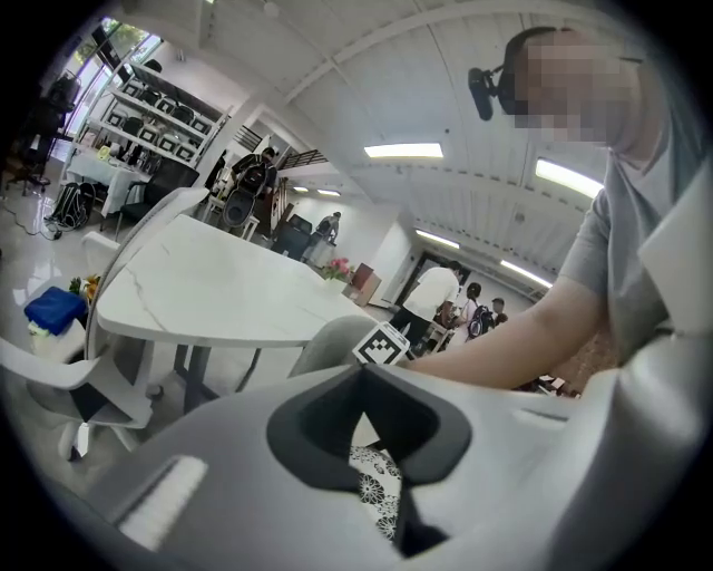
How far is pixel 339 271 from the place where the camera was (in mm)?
646

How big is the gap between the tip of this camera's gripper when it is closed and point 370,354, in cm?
16.0

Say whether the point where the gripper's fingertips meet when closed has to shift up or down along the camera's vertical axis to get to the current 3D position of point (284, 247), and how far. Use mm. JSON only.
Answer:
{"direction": "up", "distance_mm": 544}

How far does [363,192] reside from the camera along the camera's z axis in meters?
3.880

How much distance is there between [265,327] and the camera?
239mm

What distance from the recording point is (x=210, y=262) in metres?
0.312

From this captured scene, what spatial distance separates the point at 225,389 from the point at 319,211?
538.9cm

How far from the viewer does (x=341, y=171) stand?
129.90 inches

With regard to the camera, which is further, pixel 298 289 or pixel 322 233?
pixel 322 233

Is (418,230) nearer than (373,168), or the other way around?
(373,168)

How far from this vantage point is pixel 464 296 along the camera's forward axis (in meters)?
4.564

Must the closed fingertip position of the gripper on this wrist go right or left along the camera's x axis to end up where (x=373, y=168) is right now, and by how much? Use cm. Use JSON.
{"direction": "right", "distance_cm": 26.8}

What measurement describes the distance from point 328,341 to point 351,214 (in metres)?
4.684

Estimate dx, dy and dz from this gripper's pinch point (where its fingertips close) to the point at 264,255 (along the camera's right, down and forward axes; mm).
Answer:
(-411, -167, 543)

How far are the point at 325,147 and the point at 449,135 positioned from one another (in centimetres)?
241.2

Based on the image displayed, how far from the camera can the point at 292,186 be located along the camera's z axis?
5.527 meters

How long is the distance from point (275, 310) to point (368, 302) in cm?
427.9

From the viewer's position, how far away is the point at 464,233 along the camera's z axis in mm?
3582

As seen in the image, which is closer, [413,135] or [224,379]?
[224,379]

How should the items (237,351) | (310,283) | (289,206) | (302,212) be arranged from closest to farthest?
(310,283) → (237,351) → (289,206) → (302,212)

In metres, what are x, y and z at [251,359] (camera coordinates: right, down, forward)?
(-0.749, 0.530, 0.985)

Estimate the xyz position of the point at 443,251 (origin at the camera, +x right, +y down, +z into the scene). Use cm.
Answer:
(247.3, -92.5, 463.3)

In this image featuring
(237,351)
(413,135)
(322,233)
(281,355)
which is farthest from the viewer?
(322,233)

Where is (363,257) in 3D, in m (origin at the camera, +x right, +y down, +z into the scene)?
(0.091, -0.633, 4.096)

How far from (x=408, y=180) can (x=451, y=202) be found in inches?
36.45

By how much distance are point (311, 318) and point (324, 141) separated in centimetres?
380.9

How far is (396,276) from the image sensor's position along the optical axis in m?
4.857
